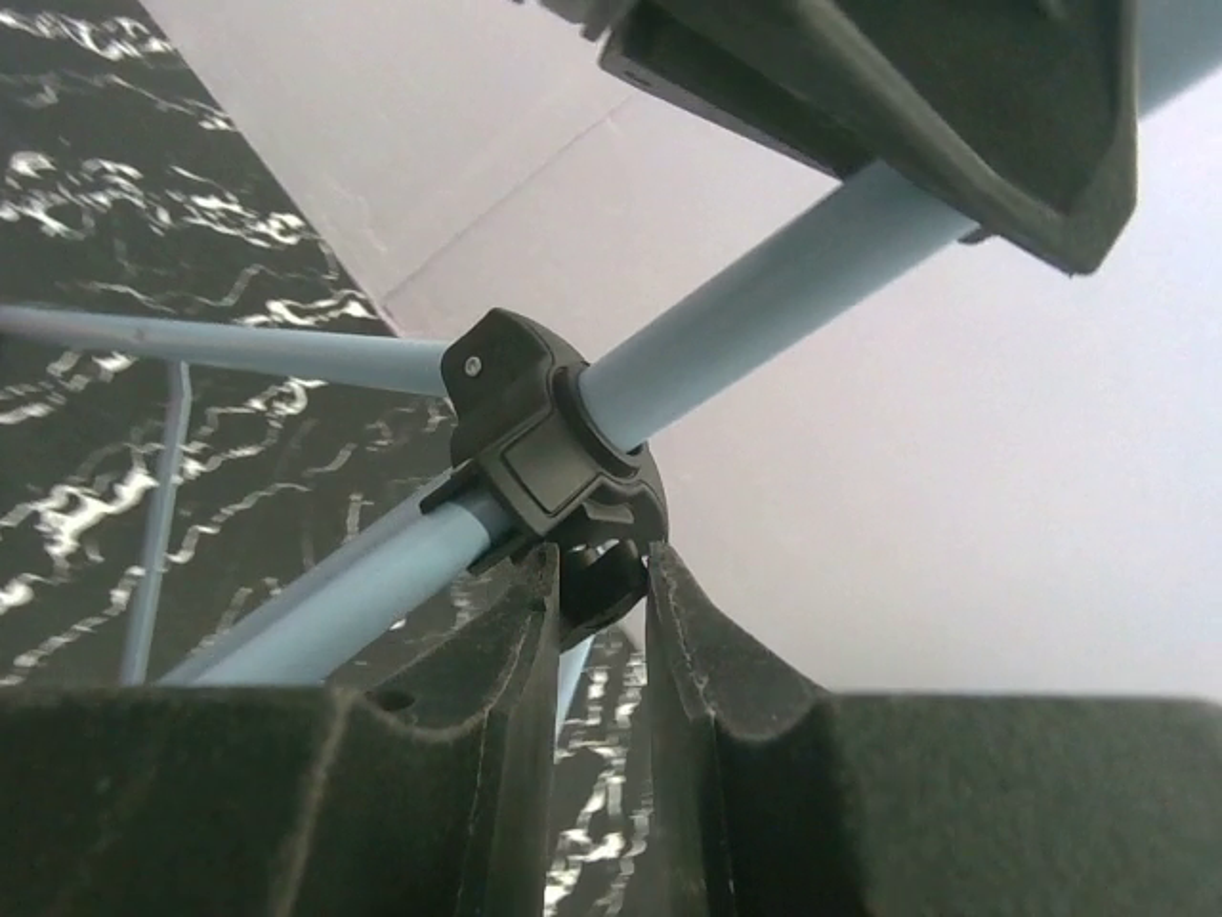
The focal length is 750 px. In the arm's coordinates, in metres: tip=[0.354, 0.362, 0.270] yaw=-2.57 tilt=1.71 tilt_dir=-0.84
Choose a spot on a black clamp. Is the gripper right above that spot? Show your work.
Black clamp: pixel (583, 495)
Where the gripper would land: (604, 565)
Error right in the image ~ -0.015 m
Error up in the image ~ 0.001 m
Image right, in the arm's axes = (cos(yaw), sin(yaw)) = (cos(-2.57), sin(-2.57)) = (-0.841, -0.541)
Image up, in the arm's axes = (-sin(yaw), cos(yaw)) = (0.541, -0.841)
Move = error right * image right + error up * image up = -0.015 * (-0.841, -0.541) + 0.001 * (0.541, -0.841) = (0.013, 0.007) m
New position = tip + move = (0.354, 0.362) + (0.013, 0.007) = (0.367, 0.369) m
Distance to move = sqrt(0.013**2 + 0.007**2) = 0.015 m
Lined up (within 0.02 m)? 0.015 < 0.02, so yes
